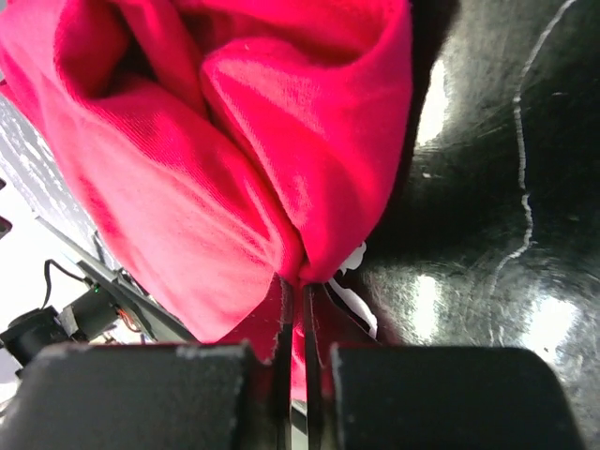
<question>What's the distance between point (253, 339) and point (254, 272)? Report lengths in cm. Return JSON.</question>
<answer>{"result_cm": 7.2}</answer>
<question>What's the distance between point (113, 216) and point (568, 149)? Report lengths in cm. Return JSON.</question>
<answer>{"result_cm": 21.3}</answer>
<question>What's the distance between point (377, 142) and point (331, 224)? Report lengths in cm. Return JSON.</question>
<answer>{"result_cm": 2.6}</answer>
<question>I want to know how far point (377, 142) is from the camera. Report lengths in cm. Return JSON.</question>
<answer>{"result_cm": 8.8}</answer>
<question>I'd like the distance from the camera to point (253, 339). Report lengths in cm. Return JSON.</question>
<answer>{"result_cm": 7.8}</answer>
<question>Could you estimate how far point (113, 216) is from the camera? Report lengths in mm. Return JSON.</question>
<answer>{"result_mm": 210}</answer>
